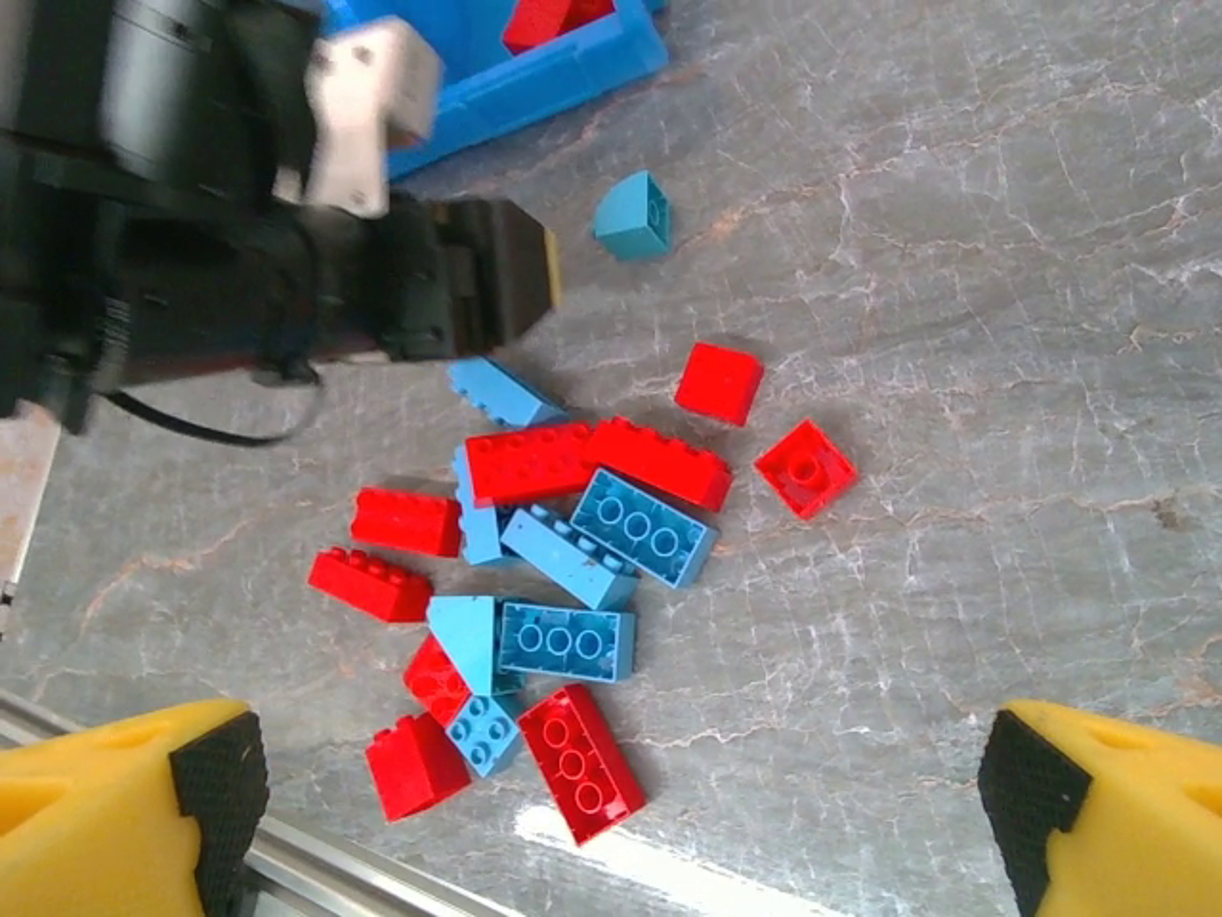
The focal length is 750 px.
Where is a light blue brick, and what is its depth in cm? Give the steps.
Position in the image: (537, 535)
Edge pixels: (512, 519), (627, 599)
Apparent size = √((627 − 512)² + (599 − 519)²) = 140 px
True size ≈ 6.8 cm
Distance = focal length × true size / apparent size = 750 × 6.8 / 140 = 36.4 cm
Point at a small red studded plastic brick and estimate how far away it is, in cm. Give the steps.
Position in the image: (804, 467)
Edge pixels: (781, 439), (831, 499)
Apparent size = √((831 − 781)² + (499 − 439)²) = 78 px
True size ≈ 3.5 cm
Distance = focal length × true size / apparent size = 750 × 3.5 / 78 = 33.7 cm
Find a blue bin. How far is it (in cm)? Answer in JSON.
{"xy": [493, 94], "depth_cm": 41.1}
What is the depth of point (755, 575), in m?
0.347
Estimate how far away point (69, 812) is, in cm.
6.3
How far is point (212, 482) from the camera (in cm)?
51.4
